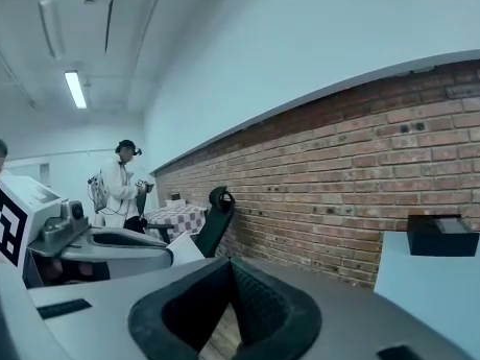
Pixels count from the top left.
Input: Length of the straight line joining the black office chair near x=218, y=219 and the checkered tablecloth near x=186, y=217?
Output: 65 cm.
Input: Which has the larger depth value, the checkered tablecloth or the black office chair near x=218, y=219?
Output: The checkered tablecloth.
